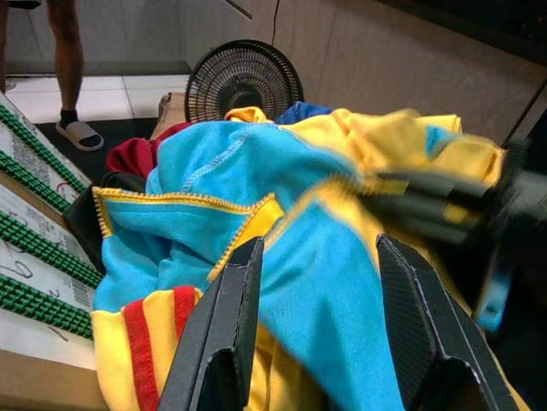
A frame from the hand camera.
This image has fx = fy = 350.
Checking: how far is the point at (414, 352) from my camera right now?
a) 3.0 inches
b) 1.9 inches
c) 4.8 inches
a
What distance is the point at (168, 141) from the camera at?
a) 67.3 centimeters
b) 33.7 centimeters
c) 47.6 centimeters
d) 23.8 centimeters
d
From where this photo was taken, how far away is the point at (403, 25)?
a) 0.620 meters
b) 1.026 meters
a
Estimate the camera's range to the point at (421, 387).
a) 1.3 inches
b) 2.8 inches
b
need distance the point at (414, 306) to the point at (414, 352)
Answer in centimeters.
0.9 centimeters
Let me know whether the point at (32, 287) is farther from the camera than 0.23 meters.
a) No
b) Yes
a
